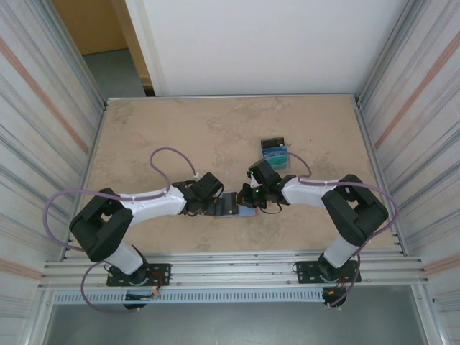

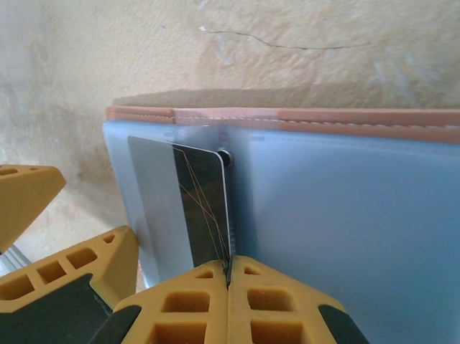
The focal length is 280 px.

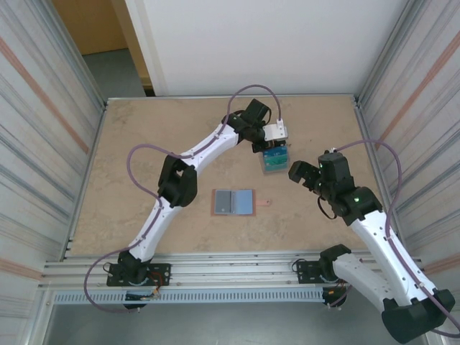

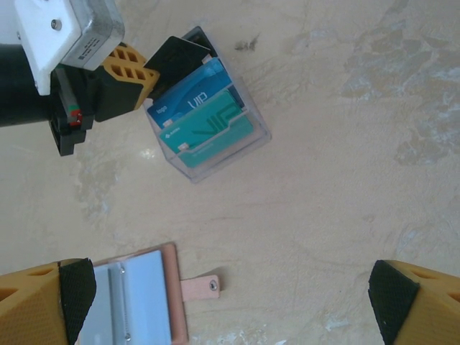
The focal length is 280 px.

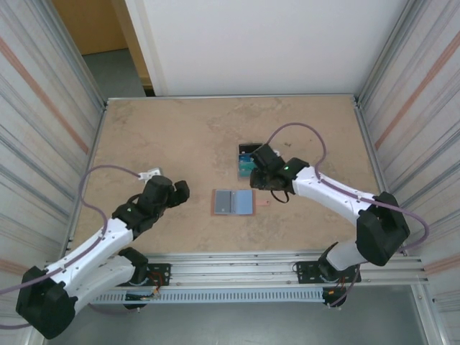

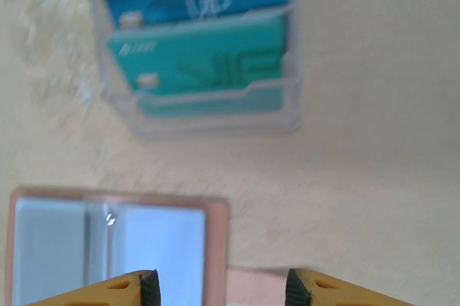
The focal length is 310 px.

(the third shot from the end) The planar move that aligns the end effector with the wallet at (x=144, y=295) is 4 inches to the left and 8 inches down.
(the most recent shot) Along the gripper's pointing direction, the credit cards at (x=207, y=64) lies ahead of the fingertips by 4 inches.
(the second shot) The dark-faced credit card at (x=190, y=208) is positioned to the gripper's left.
